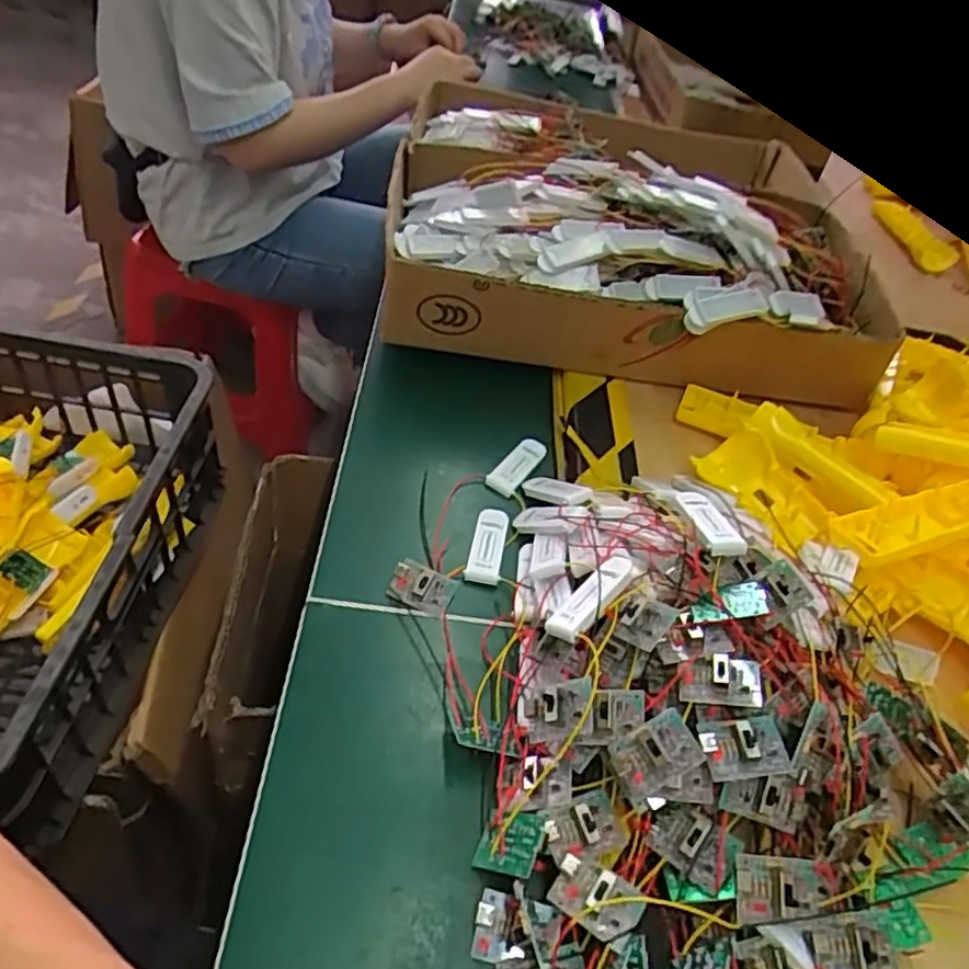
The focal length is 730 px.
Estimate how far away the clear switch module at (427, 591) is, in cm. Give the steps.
Edges: (392, 574), (450, 603)
Real size ≈ 3.8 cm
Size in the image = √((450 - 392)² + (603 - 574)²) = 65 px
Distance from the camera = focal length · real size / size in the image = 730 · 3.8 / 65 = 42.7 cm
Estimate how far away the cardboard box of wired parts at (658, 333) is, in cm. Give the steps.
Edges: (385, 225), (892, 304)
Real size ≈ 42.5 cm
Size in the image = √((892 - 385)² + (304 - 225)²) = 513 px
Distance from the camera = focal length · real size / size in the image = 730 · 42.5 / 513 = 60.5 cm
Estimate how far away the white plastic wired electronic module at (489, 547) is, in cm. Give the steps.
Edges: (495, 509), (479, 584)
Real size ≈ 4.8 cm
Size in the image = √((495 - 479)² + (584 - 509)²) = 77 px
Distance from the camera = focal length · real size / size in the image = 730 · 4.8 / 77 = 45.5 cm
